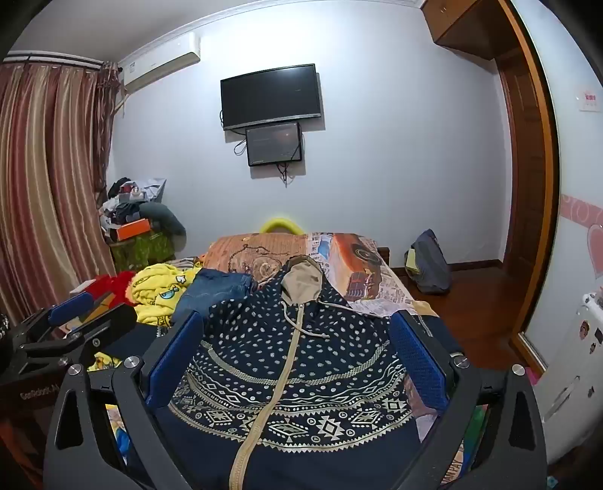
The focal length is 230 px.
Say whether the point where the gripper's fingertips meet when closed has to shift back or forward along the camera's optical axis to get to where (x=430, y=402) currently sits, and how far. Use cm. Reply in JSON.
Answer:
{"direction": "back", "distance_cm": 6.4}

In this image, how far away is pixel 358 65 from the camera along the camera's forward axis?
1.27 metres

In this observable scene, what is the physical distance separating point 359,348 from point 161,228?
1853 mm

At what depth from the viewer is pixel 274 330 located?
0.50m

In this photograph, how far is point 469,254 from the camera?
5.381 feet

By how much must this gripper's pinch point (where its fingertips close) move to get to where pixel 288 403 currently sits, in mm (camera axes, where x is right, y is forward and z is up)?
(-8, 136, -172)

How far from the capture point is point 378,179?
1.57m

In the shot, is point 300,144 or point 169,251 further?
point 169,251

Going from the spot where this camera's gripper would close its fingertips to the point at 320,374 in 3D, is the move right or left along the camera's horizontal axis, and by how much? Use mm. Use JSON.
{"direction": "right", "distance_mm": 44}

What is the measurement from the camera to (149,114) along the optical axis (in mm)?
1572

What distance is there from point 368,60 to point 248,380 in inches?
77.81

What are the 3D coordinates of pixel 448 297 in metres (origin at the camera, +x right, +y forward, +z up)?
(1.101, 1.371, -0.344)

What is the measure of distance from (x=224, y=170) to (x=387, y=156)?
124.7cm

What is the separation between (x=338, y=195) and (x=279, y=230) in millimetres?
521

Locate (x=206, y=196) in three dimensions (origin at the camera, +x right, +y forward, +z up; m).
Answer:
(-0.716, 1.776, 0.439)

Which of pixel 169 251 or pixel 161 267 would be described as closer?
pixel 161 267

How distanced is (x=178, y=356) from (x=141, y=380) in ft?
0.08

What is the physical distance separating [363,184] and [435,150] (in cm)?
67.1

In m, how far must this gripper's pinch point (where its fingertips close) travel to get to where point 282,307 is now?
0.47

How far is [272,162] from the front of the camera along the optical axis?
1567 mm

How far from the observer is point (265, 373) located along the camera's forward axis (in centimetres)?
35.8

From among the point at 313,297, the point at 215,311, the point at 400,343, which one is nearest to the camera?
the point at 400,343

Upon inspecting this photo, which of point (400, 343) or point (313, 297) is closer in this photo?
point (400, 343)

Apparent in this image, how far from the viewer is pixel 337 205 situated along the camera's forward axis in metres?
1.68

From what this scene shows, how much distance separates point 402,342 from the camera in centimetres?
10.1

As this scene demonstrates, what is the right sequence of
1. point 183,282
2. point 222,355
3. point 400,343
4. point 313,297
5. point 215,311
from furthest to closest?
point 183,282, point 313,297, point 215,311, point 222,355, point 400,343

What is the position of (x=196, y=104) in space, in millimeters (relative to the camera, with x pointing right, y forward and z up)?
(-799, 1521, 1191)
